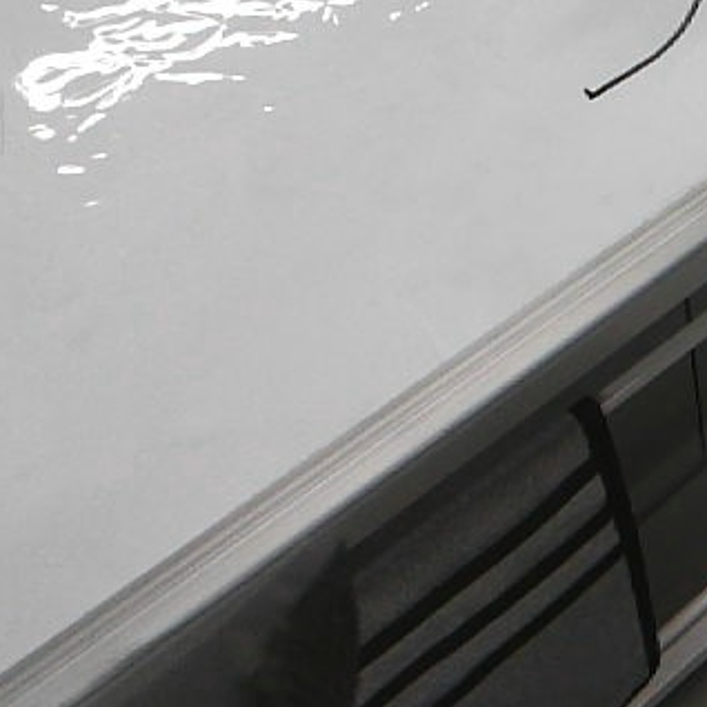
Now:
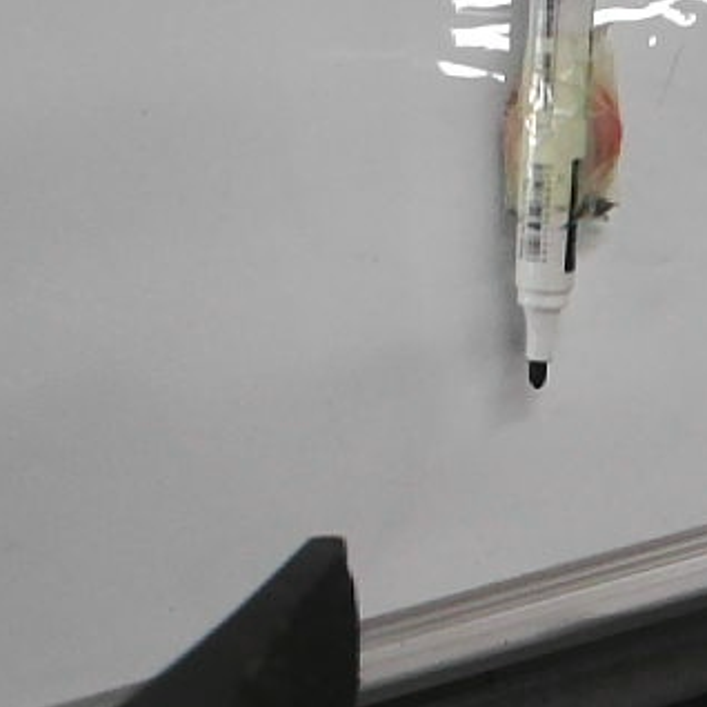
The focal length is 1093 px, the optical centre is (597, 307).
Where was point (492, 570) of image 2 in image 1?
[20, 644]
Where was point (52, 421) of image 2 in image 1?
out of view
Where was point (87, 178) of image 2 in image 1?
out of view
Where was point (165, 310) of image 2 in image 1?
out of view
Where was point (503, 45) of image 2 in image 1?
out of view
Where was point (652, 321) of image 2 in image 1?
[87, 356]
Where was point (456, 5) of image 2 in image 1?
out of view
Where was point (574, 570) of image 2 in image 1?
[107, 610]
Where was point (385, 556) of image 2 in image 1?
out of view
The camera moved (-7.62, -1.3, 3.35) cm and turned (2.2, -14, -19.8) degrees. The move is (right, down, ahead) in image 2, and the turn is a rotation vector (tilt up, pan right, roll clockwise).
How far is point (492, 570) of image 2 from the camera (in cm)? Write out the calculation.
Same point in image 1: (20, 644)
Lens distortion: too large to triangulate
Depth by eye ≈ 29.6 cm
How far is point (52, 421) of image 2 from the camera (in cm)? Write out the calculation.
Same point in image 1: out of view, so can't triangulate
Depth by eye ≈ 26.9 cm
